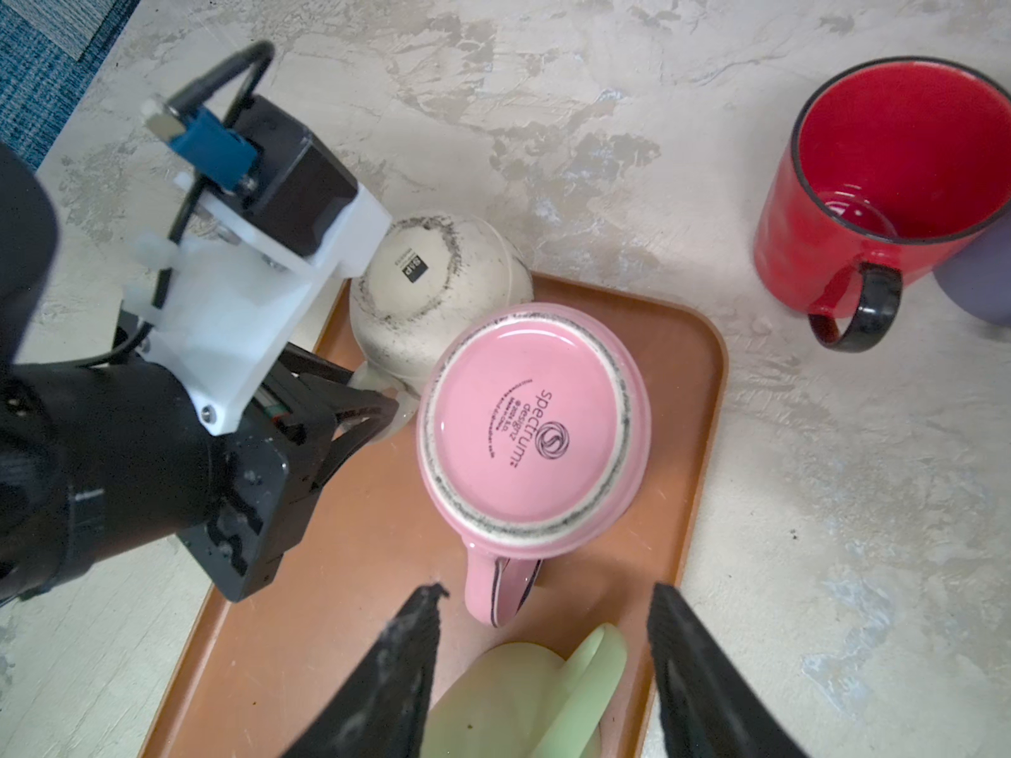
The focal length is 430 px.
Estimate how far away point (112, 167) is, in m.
0.426
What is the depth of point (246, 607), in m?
0.274
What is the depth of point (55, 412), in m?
0.112
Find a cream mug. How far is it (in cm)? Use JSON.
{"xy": [440, 275], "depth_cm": 20.1}
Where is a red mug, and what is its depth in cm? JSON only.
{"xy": [890, 190], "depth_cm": 24.1}
